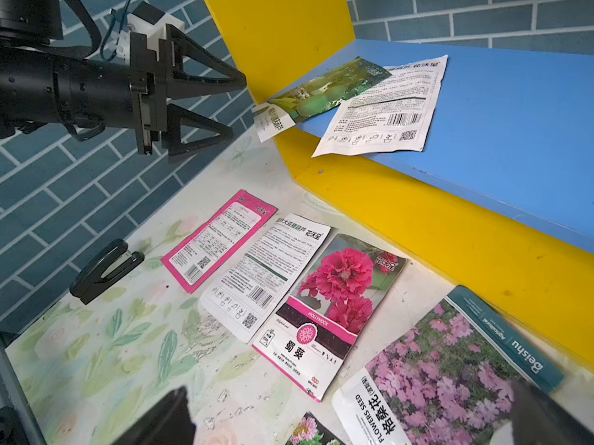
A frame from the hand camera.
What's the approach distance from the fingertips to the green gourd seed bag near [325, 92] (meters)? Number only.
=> 0.389
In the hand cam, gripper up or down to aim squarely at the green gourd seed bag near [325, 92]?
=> up
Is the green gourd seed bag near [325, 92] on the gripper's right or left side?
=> left
